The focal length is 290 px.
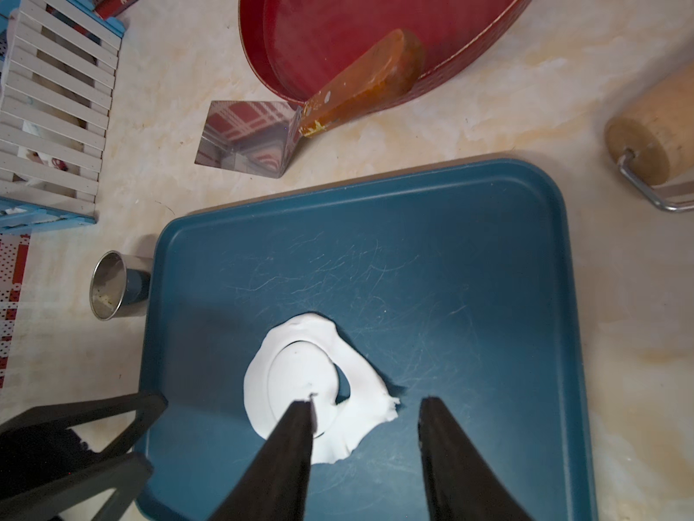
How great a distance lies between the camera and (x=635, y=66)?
15.8 centimetres

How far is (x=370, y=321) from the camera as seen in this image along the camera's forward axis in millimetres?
206

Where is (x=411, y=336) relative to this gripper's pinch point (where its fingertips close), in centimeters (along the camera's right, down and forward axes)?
(3.8, -0.3, 9.5)

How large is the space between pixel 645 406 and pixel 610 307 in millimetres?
47

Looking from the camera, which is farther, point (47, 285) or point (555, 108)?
point (47, 285)

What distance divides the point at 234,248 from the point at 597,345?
281 millimetres

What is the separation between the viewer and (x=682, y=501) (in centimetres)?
12.8

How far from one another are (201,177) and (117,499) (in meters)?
0.270

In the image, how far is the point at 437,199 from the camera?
0.647ft

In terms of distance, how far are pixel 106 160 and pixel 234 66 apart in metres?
0.262

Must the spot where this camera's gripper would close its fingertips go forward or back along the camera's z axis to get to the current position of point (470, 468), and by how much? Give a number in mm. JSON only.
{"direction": "back", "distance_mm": 29}

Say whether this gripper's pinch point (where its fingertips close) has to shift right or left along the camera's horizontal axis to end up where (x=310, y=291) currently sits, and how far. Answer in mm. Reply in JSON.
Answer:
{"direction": "left", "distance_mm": 34}

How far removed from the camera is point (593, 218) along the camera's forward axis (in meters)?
0.158

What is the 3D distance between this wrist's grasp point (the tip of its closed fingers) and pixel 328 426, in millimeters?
127

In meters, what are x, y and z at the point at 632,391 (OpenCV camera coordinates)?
(0.146, 0.062, 0.141)

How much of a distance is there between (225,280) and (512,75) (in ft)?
0.916

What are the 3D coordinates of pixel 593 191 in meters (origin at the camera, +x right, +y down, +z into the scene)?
(0.142, -0.037, 0.159)

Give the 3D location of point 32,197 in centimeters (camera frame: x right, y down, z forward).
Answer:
(-39.5, -7.5, 38.7)

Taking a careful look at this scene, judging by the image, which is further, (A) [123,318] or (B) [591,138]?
(A) [123,318]

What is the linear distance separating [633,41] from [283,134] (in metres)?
0.260

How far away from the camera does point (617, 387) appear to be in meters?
0.144

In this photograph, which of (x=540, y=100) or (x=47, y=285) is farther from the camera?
(x=47, y=285)

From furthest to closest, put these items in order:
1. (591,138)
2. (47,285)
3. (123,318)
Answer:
(47,285) > (123,318) > (591,138)

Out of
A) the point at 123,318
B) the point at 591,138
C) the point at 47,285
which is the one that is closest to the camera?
the point at 591,138

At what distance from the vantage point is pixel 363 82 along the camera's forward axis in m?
0.140

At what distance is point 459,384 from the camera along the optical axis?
0.174m

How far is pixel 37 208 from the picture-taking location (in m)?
0.389
